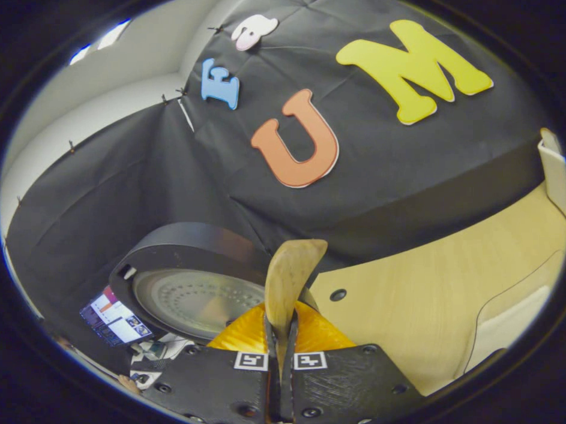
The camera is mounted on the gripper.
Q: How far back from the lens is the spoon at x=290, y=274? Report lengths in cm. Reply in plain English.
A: That's 10.3 cm.
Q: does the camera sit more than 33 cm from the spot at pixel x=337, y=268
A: Yes
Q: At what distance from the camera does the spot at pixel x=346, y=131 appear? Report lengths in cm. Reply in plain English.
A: It's roughly 46.1 cm from the lens.
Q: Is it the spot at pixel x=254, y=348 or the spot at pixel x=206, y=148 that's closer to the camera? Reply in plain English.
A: The nearer one is the spot at pixel x=254, y=348.
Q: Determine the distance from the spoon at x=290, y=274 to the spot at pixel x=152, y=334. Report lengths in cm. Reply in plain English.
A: approx 85.9 cm
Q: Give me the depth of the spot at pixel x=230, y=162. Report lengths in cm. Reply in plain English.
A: Maybe 81.1 cm.
